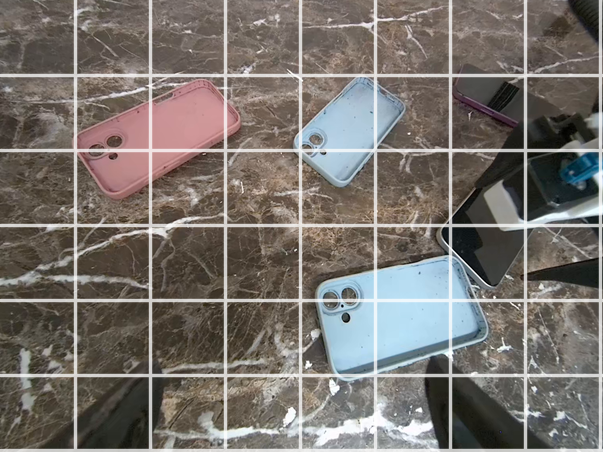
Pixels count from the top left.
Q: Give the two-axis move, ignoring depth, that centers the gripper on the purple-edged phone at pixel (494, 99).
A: 10.8 inches right and 2.7 inches up in the end effector's frame.
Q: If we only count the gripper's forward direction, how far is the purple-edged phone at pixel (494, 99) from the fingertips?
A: 12.9 inches ahead.
